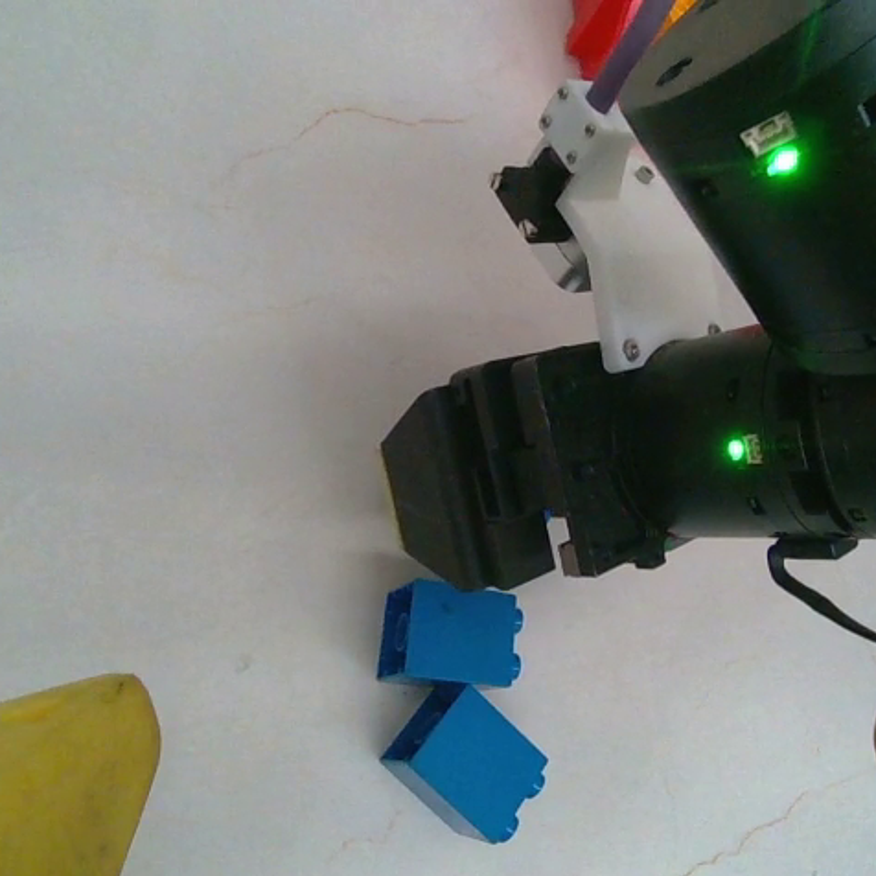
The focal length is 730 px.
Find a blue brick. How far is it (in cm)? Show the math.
Pixel: (459, 755)
Edges: (415, 714), (517, 807)
Apparent size = sqrt((517 - 415)^2 + (807 - 714)^2) = 138 px
Physical size: about 4.5 cm
Depth = focal length * physical size / apparent size = 730 * 4.5 / 138 = 23.8 cm
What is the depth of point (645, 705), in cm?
29.9
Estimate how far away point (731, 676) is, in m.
0.32
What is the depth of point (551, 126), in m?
0.20
